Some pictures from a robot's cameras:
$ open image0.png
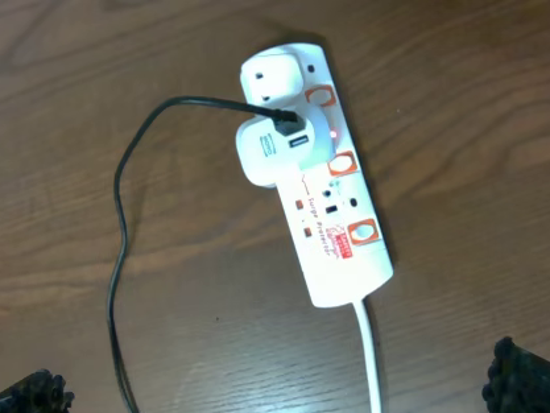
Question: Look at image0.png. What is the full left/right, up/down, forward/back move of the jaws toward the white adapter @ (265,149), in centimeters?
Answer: right 0.4, up 0.0, forward 23.0

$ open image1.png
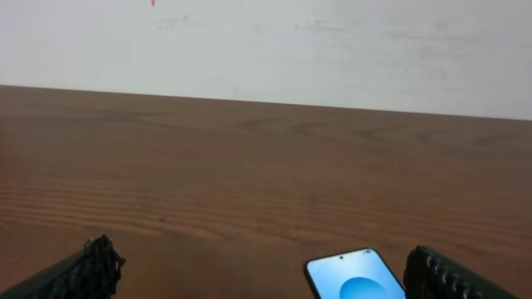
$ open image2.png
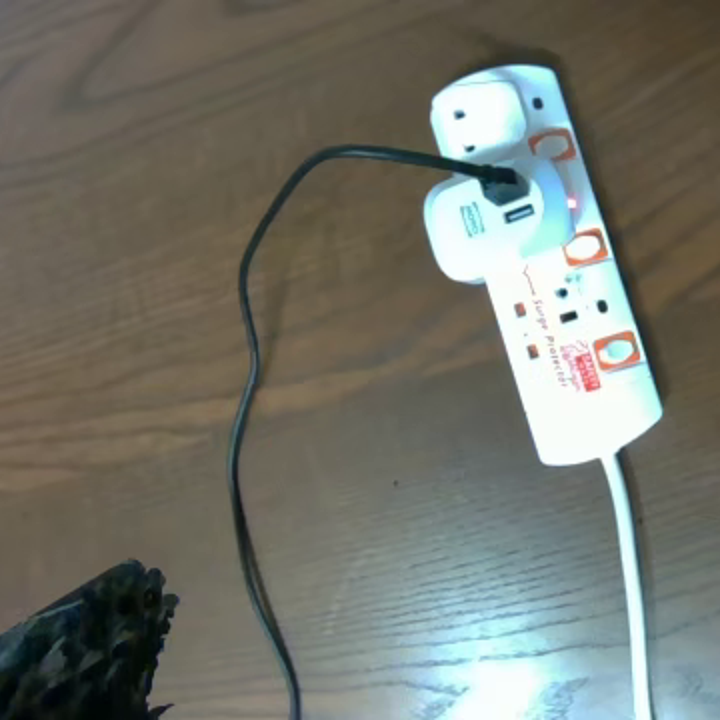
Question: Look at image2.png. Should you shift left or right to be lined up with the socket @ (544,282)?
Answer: right

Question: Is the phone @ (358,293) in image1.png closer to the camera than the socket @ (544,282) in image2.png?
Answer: yep

